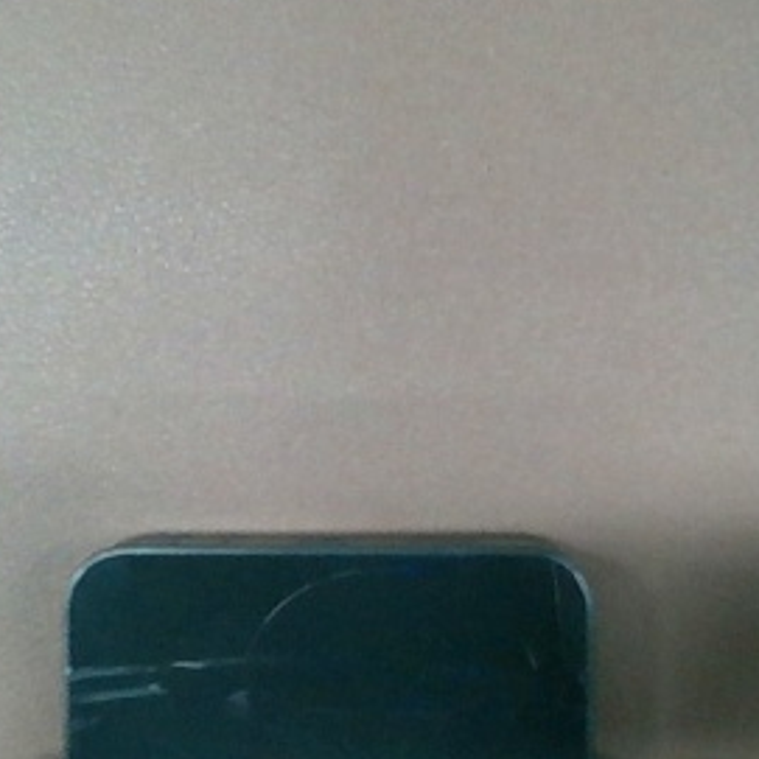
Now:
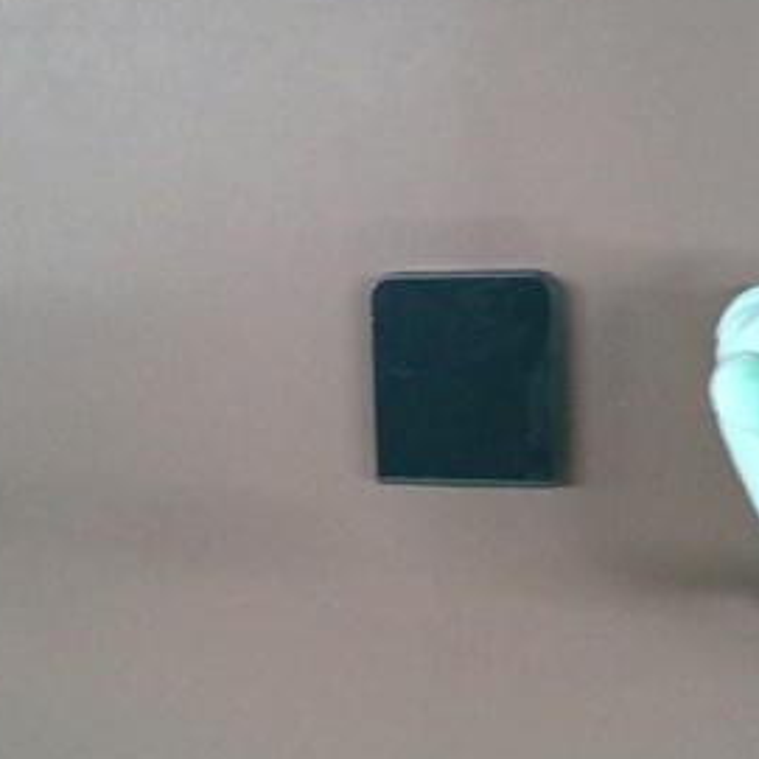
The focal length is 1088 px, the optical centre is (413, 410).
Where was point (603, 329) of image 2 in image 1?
[694, 705]
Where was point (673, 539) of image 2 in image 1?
out of view
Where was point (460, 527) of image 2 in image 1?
out of view
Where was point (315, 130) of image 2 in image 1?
out of view
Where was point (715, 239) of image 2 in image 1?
out of view
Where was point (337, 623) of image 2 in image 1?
out of view
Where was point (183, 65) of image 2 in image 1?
out of view
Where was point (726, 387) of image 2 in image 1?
out of view
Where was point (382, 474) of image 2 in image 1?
out of view
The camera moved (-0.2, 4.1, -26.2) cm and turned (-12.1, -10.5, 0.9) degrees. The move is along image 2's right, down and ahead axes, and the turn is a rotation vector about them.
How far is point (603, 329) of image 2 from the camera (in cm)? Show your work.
Match in image 1: (694, 705)
Lens distortion: small
With the camera's turn undone = (694, 705) rotated by (12.1, 10.5, -0.9) degrees = (909, 473)
Disparity in x = 909 − 603 = 306 px
Pixels from centre = 909 − 413 = 496 px
Depth = (focal length × move right − pixels from centre × move ahead) ÷ disparity = (1088 × (-0.2) − 496 × (-26.2)) ÷ 306 = (-217.6 − (-12995.2)) ÷ 306 = 12777.6 ÷ 306 = 41.8 cm
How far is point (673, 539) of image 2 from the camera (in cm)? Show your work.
Match in image 1: out of view, so can't triangulate
Depth by eye ≈ 43.0 cm
